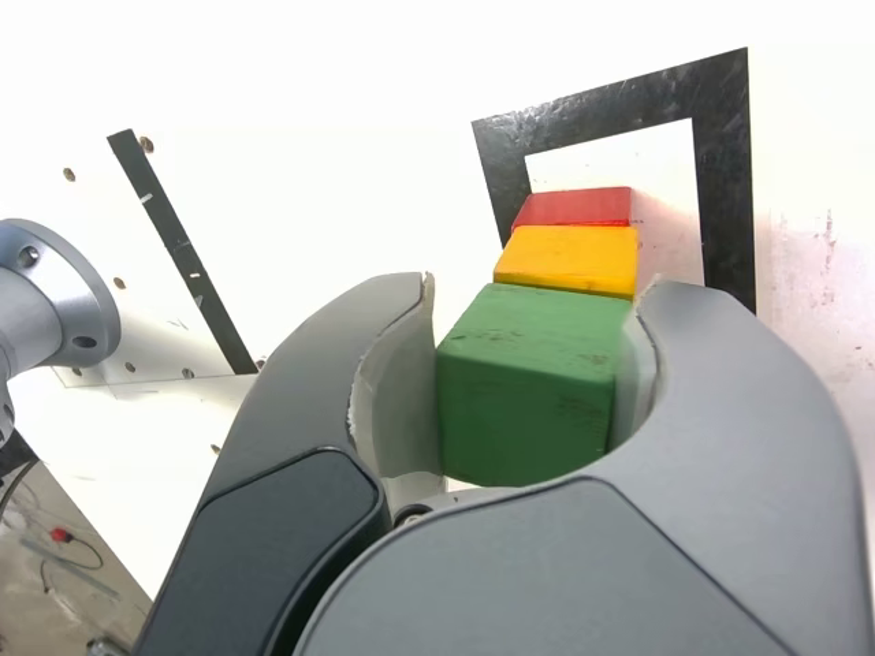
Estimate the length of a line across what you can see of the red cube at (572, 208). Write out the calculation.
Real span ~ 4.0 cm
Edge pixels: (522, 210), (632, 206)
Span in pixels = sqrt((632 - 522)**2 + (210 - 206)**2) = 110 px
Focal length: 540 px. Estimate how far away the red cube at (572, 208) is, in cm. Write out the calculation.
Depth = focal length * real span / span in pixels = 540 * 4.0 / 110 = 19.6 cm
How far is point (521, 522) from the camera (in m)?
0.058
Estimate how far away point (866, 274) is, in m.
0.196
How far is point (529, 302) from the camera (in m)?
0.135
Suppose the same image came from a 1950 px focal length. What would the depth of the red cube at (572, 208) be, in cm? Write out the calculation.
Depth = focal length * real span / span in pixels = 1950 * 4.0 / 110 = 70.9 cm
